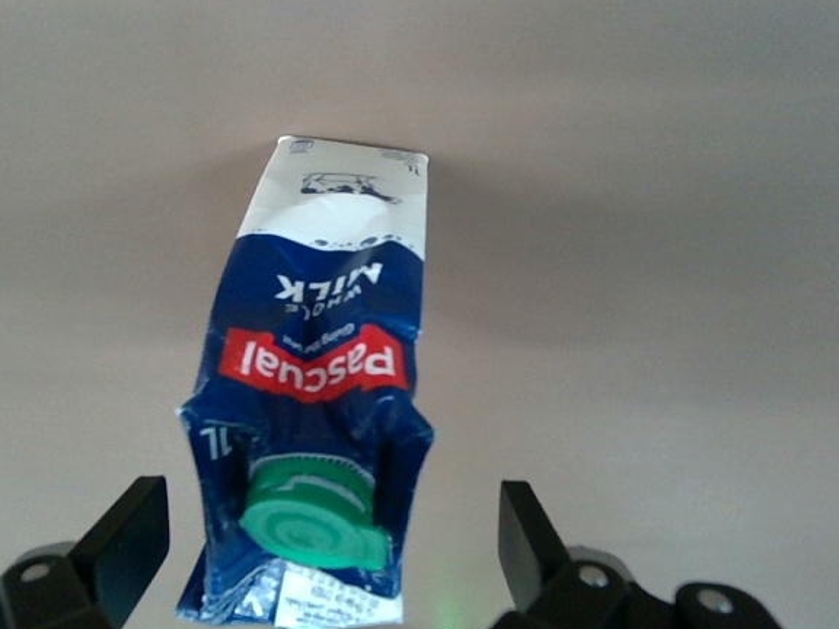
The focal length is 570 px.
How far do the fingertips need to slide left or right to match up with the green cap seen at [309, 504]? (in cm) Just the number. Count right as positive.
-0.4

